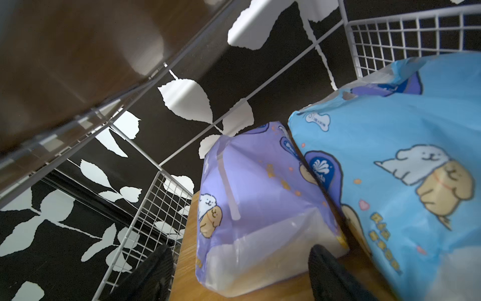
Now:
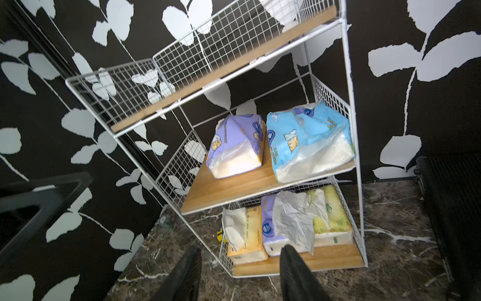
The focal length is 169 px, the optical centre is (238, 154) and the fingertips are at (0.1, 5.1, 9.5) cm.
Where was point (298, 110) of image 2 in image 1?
[374, 89]
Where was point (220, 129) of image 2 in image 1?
[212, 178]
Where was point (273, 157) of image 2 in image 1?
[380, 245]
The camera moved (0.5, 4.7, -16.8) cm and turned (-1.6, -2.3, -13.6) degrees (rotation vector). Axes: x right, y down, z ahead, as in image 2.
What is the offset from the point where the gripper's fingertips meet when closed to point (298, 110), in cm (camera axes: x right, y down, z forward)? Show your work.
Same point in image 1: (374, 89)
Lens distortion: small
Without the rotation = (374, 89) rotated by (1.6, 2.3, 13.6) degrees = (400, 117)
Disparity in x = 400 - 298 = 102 px
Pixels from centre = 400 - 238 = 162 px
Depth = (focal length × move right - pixels from centre × move ahead) / disparity = (169 × 0.5 - 162 × (-16.8)) / 102 = (84.5 - (-2721.6)) / 102 = 2806.1 / 102 = 27.5 cm
Right of the camera ≈ 10.0 cm
Down from the camera ≈ -6.8 cm
From the fingertips = (right, down, depth) - fingertips = (10.0, -6.8, 27.5) - (0.1, 5.1, 9.5) = (9.9, -11.9, 18.0) cm
Between the fingers? no
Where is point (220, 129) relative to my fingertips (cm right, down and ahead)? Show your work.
Same point in image 1: (212, 178)
Lens distortion: small, but non-square pixels can throw off triangulation
Estimated depth ≈ 33.0 cm
Right of the camera ≈ -3.4 cm
Down from the camera ≈ -4.5 cm
From the fingertips = (right, down, depth) - fingertips = (-3.4, -4.5, 33.0) - (0.1, 5.1, 9.5) = (-3.5, -9.6, 23.5) cm
Between the fingers? no
